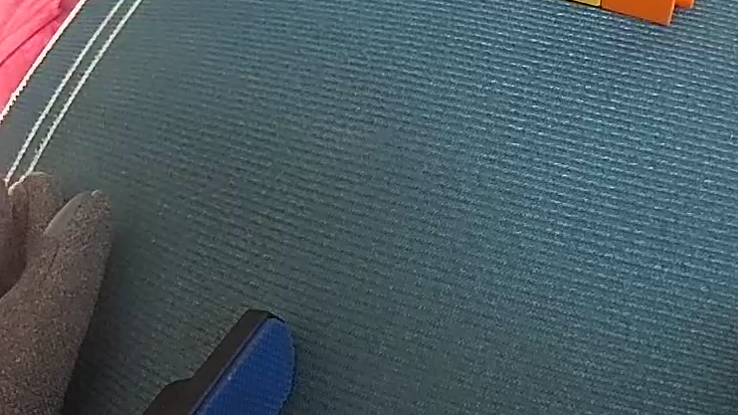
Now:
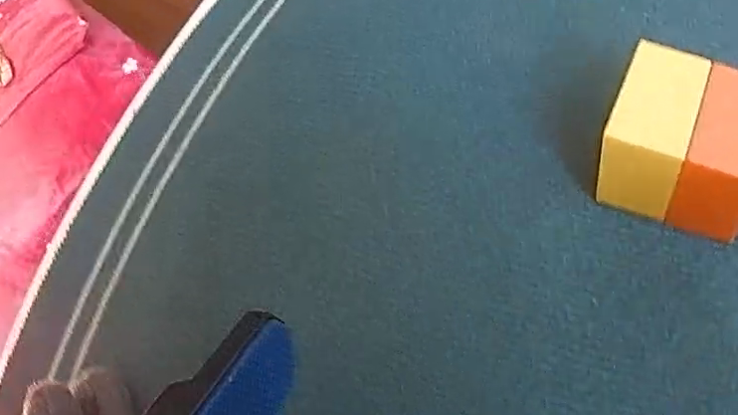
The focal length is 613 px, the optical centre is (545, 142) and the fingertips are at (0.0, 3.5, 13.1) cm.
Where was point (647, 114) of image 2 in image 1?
out of view
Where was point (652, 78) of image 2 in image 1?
out of view
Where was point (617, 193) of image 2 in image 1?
out of view
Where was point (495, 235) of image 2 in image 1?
[433, 21]
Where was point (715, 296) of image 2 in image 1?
[654, 67]
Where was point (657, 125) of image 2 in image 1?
out of view
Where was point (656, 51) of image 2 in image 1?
out of view
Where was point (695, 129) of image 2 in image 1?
out of view
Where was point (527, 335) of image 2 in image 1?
[460, 98]
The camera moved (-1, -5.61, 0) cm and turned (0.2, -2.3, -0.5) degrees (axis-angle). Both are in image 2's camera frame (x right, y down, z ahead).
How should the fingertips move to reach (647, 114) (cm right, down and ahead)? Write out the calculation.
In image 1: out of view, so can't triangulate
Estimated depth ≈ 14.4 cm
Right of the camera = (x - centre x) * depth / focal length = (647 - 545) * 14.4 / 613 = 2.4 cm
Down from the camera = (y - centre y) * depth / focal length = (114 - 142) * 14.4 / 613 = -0.7 cm
Offset = (right, down, depth) - fingertips = (2.4, -0.7, 14.4) - (0.0, 3.5, 13.1) = (2.4, -4.2, 1.3) cm
Is that point where the fingertips would close? no
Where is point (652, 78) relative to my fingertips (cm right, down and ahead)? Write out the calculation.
In image 1: out of view, so can't triangulate
Estimated depth ≈ 15.0 cm
Right of the camera = (x - centre x) * depth / focal length = (652 - 545) * 15.0 / 613 = 2.6 cm
Down from the camera = (y - centre y) * depth / focal length = (78 - 142) * 15.0 / 613 = -1.6 cm
Offset = (right, down, depth) - fingertips = (2.6, -1.6, 15.0) - (0.0, 3.5, 13.1) = (2.6, -5.1, 1.9) cm
Is that point where the fingertips would close? no
